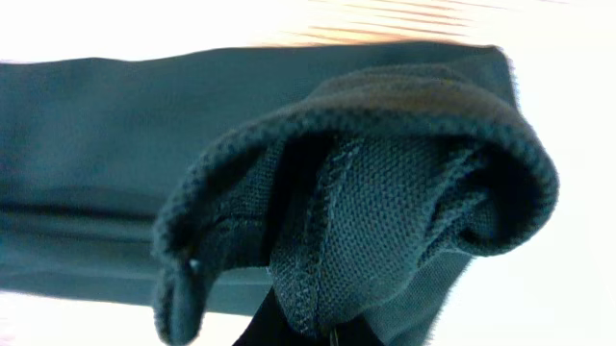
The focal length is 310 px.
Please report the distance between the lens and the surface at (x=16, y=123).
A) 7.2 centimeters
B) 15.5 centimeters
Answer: B) 15.5 centimeters
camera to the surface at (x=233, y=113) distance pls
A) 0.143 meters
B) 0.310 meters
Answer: A) 0.143 meters
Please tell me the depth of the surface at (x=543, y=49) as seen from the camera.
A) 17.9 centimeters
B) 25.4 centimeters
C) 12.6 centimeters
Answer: C) 12.6 centimeters
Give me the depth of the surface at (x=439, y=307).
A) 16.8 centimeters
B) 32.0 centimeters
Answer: A) 16.8 centimeters
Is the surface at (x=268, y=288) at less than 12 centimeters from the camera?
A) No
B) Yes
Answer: A) No
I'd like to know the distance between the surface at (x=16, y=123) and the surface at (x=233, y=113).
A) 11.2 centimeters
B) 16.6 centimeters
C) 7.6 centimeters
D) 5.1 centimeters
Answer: A) 11.2 centimeters
